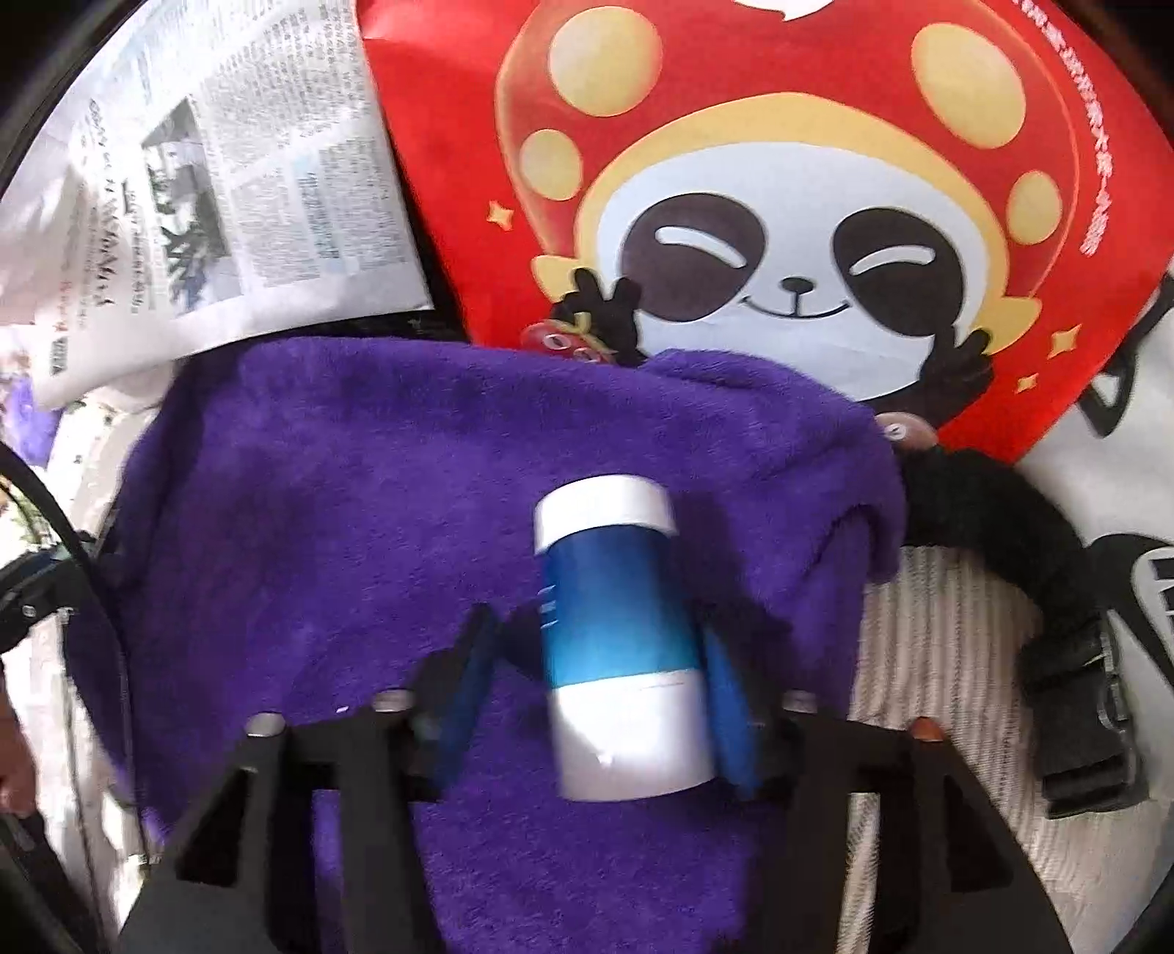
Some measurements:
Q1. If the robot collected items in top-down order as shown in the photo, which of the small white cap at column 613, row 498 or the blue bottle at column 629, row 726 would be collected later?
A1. the blue bottle

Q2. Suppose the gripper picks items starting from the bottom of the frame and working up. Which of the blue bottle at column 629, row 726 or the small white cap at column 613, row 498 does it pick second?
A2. the small white cap

